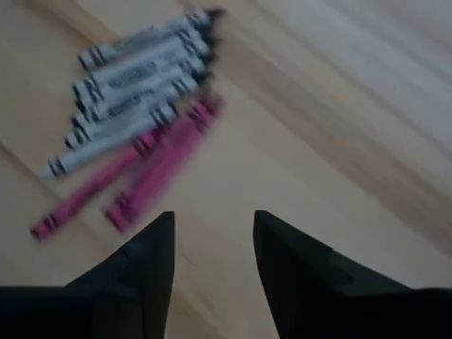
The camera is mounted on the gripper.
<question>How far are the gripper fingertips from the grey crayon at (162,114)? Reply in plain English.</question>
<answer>The gap from the gripper tips to the grey crayon at (162,114) is around 8.2 cm.</answer>
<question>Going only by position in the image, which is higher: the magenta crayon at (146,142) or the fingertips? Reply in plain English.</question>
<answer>In the image, the magenta crayon at (146,142) appears higher than the fingertips.</answer>
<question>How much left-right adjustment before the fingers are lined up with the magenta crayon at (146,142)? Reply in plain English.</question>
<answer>Measured sideways from the fingers, the position of the magenta crayon at (146,142) is 3.2 cm left.</answer>
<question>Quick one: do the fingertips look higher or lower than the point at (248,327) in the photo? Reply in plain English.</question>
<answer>In the photo, the fingertips appear higher than the point at (248,327).</answer>
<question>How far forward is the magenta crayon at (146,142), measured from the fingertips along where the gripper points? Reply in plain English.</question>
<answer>The fingertips would draw level with the magenta crayon at (146,142) after a forward move of 6.7 cm.</answer>
